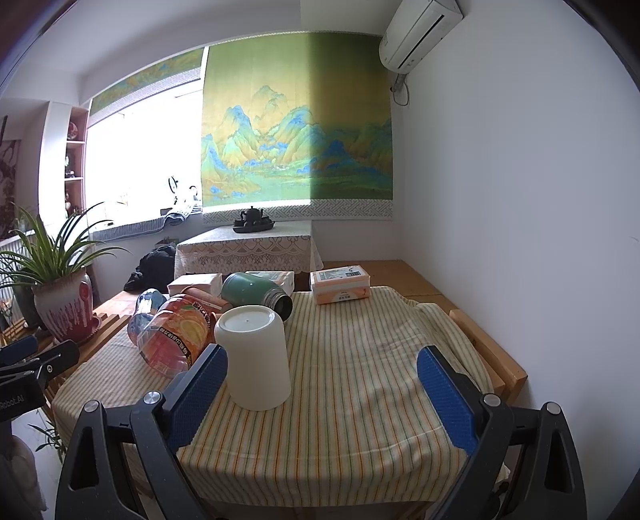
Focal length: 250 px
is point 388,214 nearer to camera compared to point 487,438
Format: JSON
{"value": false}

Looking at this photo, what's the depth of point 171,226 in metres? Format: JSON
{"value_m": 1.76}

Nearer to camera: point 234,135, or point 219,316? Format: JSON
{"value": "point 219,316"}

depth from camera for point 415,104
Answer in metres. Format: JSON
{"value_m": 1.29}

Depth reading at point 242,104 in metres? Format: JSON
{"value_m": 1.48}

